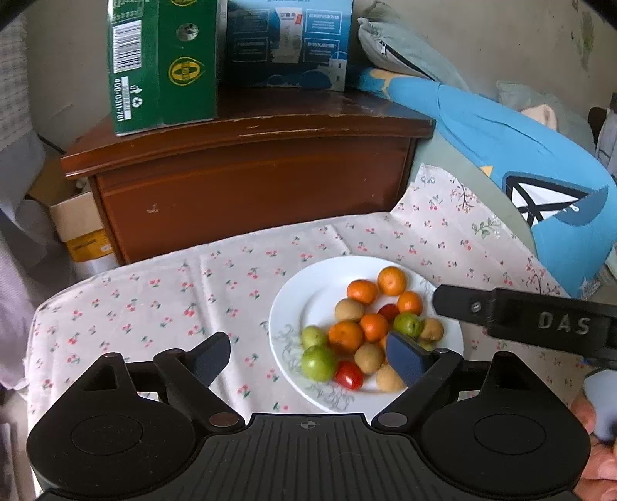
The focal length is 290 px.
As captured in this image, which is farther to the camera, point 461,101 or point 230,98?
point 230,98

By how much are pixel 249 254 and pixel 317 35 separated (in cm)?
41.8

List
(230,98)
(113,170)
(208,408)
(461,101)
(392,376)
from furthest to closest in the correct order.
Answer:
1. (230,98)
2. (461,101)
3. (113,170)
4. (392,376)
5. (208,408)

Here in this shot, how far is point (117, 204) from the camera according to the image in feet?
0.930

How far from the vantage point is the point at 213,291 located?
0.317 m

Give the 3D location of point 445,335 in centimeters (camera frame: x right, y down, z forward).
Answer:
(14.7, 7.5, 28.1)

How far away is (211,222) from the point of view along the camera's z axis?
36.0 cm

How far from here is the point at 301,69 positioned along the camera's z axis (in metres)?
0.450

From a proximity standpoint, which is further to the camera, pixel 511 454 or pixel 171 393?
pixel 171 393

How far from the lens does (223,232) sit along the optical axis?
1.236 feet

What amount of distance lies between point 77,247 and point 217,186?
13.20 inches

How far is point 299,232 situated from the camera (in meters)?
0.402

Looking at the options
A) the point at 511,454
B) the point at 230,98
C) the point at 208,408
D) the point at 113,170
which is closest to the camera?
the point at 511,454

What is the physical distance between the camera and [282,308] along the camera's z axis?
29.4 centimetres

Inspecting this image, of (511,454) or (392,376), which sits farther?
(392,376)

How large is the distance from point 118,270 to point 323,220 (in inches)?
11.77

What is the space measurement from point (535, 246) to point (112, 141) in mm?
487

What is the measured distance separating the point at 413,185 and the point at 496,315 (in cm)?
36.4

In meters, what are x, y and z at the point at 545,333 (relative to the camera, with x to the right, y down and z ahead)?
(0.097, 0.028, 0.086)

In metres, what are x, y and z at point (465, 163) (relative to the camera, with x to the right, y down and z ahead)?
(0.217, -0.142, 0.340)

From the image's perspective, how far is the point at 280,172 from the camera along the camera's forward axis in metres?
0.350

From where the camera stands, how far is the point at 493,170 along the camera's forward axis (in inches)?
11.69

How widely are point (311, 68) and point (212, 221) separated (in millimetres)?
350
